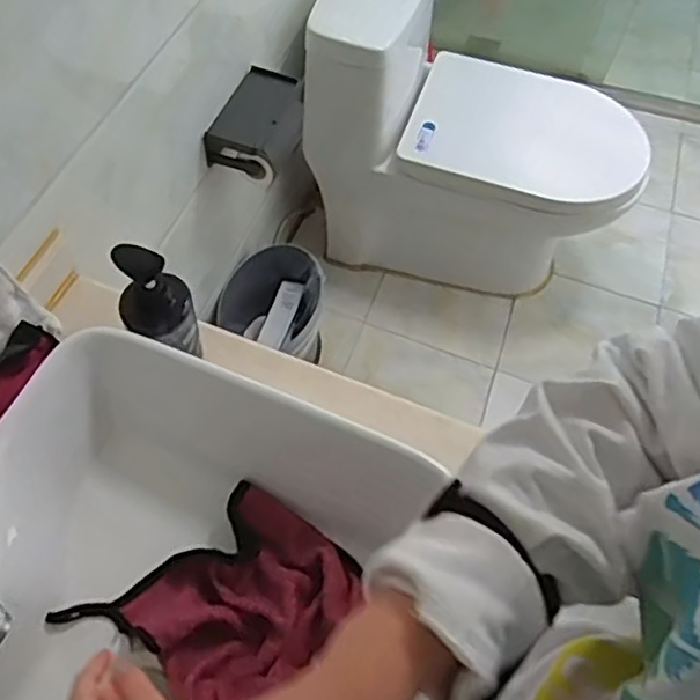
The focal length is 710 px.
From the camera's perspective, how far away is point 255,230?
1.492 m

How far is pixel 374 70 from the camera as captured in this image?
1.184 metres

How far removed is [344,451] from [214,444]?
0.121 m

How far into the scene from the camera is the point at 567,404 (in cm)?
38.6

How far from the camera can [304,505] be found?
0.660 m

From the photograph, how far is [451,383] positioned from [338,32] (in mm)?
764

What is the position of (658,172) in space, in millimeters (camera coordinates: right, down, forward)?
(754, -451, 1844)

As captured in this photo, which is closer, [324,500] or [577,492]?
[577,492]

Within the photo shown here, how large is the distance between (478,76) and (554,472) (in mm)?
1268

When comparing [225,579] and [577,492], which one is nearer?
[577,492]

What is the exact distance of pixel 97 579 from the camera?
2.068 feet

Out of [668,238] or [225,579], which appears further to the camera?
[668,238]

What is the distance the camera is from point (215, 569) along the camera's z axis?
625mm

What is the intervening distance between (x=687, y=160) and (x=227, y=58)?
4.193 ft

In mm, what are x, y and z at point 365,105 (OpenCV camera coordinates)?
(27, -442, 1251)

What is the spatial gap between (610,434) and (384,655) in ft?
0.476

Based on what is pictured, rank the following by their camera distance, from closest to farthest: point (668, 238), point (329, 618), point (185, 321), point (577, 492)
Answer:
point (577, 492), point (329, 618), point (185, 321), point (668, 238)

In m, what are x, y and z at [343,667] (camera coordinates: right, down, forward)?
(-0.006, 0.130, 0.338)

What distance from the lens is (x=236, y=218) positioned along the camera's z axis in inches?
57.33

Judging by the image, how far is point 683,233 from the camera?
1818mm

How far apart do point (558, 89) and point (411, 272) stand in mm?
499

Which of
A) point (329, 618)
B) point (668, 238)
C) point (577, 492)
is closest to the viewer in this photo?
point (577, 492)

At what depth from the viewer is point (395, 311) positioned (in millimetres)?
1643
